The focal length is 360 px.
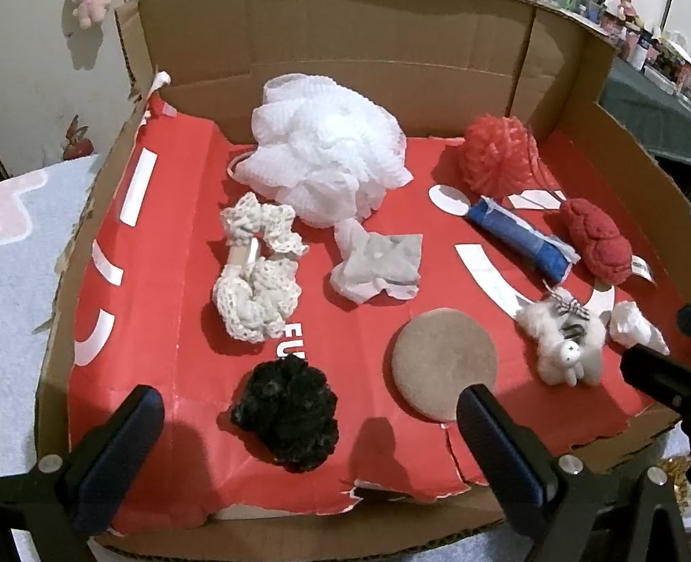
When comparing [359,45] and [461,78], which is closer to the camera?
[359,45]

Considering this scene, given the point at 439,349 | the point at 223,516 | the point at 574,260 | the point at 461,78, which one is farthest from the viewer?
the point at 461,78

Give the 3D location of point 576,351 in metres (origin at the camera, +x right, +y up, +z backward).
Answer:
(0.119, -0.035, -0.154)

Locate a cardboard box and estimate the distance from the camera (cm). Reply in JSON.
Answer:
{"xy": [344, 48], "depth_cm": 21.0}

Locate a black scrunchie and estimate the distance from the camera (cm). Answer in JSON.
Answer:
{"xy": [288, 409], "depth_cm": 12.2}

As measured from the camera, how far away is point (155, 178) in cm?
18.2

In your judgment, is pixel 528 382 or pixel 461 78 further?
pixel 461 78

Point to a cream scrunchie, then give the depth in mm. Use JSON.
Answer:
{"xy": [255, 277], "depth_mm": 152}

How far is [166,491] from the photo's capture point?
0.356 ft

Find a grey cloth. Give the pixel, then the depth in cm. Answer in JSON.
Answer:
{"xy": [378, 265], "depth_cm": 18.0}

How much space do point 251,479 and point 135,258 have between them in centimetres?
11.6

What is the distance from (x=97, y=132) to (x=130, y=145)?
1.288m

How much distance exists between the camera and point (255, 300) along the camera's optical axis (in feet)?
0.483

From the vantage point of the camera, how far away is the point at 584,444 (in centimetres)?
13.8

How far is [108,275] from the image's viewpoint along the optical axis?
0.450 ft

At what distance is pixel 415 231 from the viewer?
0.713 ft

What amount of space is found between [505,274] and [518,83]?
17.1 cm

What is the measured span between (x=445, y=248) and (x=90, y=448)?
0.199m

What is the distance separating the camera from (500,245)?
21.9cm

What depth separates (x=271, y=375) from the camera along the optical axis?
0.133 m

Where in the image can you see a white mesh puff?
(326, 156)

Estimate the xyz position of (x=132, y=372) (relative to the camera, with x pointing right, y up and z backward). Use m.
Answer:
(-0.088, -0.038, -0.127)
